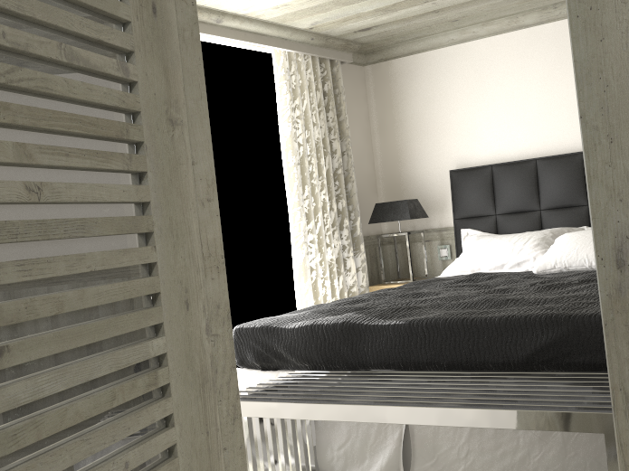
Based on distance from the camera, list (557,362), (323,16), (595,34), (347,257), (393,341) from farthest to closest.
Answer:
(347,257) > (323,16) > (393,341) > (557,362) > (595,34)

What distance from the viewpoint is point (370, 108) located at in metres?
7.22

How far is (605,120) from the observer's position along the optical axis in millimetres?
1068

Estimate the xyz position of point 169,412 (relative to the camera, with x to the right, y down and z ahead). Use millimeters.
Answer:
(-304, 378, 1776)

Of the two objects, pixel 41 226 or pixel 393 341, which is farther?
pixel 393 341

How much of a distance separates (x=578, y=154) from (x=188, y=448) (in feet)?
15.8

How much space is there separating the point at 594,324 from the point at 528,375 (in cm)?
34

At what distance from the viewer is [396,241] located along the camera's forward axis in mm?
6903

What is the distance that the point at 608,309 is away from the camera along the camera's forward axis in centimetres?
109

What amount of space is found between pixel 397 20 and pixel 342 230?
177 cm

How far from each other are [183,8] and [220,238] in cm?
58

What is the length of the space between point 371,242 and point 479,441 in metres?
3.76

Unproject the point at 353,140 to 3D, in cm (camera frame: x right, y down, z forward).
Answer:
(35, -84, 702)

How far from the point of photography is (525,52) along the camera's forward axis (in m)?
6.21

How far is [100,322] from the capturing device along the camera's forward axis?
5.18 feet

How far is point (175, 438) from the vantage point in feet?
5.86

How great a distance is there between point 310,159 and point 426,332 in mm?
2987

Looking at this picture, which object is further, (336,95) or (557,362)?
(336,95)

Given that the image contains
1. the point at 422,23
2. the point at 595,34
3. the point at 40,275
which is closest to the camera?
the point at 595,34

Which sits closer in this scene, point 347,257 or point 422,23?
point 422,23

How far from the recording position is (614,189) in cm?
107

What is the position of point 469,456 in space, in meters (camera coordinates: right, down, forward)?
(0.68, 0.97, 3.46)

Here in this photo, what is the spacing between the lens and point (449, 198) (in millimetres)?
6768
